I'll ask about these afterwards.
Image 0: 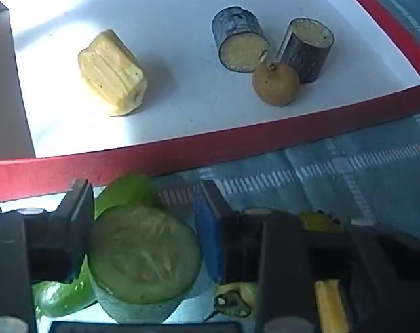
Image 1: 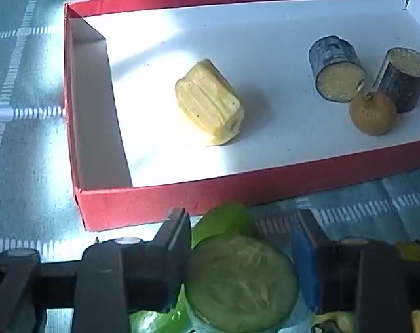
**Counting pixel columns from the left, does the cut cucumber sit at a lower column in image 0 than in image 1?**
Yes.

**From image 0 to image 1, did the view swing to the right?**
No.

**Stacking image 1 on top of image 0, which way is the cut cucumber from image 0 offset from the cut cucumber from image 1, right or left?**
Left.

